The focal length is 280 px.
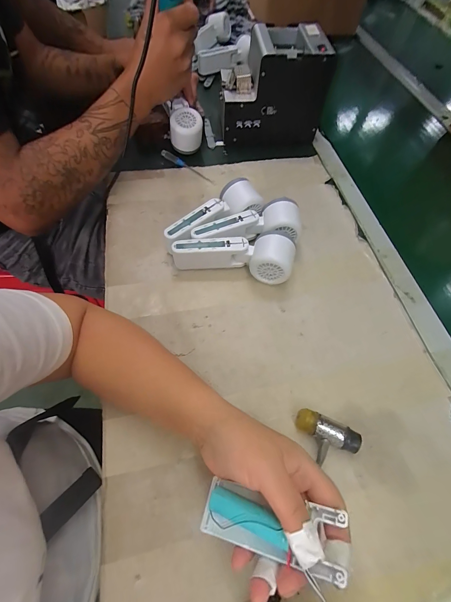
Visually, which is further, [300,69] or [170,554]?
[300,69]

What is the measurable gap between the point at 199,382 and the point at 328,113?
1.504 meters

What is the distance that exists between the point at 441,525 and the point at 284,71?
63.3 centimetres

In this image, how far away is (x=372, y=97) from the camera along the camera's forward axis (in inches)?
51.33

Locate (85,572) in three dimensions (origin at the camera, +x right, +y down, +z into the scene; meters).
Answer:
(-0.147, 0.285, 0.286)

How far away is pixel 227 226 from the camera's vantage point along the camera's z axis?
1.335 ft

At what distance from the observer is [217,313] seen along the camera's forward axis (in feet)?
1.234

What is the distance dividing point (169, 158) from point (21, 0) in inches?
18.18

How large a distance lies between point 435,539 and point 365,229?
15.78 inches

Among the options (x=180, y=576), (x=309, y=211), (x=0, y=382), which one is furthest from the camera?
(x=309, y=211)

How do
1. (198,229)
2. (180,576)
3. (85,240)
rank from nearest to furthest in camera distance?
1. (180,576)
2. (198,229)
3. (85,240)

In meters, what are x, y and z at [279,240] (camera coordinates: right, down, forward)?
(0.071, -0.080, 0.377)

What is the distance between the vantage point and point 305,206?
1.572 feet

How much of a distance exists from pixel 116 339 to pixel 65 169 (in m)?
0.274

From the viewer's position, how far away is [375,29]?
1.167m

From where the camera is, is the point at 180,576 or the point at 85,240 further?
the point at 85,240

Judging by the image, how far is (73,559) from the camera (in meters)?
0.281

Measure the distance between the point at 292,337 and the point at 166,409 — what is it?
0.197 m

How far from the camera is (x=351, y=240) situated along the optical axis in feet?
1.486

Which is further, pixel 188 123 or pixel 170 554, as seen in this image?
pixel 188 123

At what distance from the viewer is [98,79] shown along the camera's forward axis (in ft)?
1.998

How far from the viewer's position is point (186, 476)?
0.909 ft

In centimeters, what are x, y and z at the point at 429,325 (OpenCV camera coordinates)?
(27.5, 3.3, 38.3)
